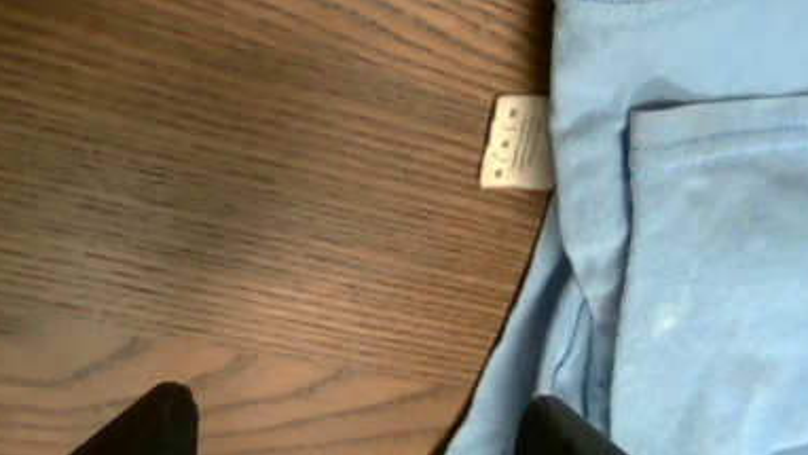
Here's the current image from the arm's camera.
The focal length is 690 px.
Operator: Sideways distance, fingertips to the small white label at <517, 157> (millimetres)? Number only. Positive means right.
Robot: 43
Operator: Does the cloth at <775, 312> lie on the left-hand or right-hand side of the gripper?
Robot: right
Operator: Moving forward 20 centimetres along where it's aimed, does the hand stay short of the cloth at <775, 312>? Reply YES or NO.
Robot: NO.
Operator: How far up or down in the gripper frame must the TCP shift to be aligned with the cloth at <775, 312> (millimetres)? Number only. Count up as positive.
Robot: -50
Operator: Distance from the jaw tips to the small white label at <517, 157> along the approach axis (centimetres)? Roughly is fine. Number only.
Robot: 10
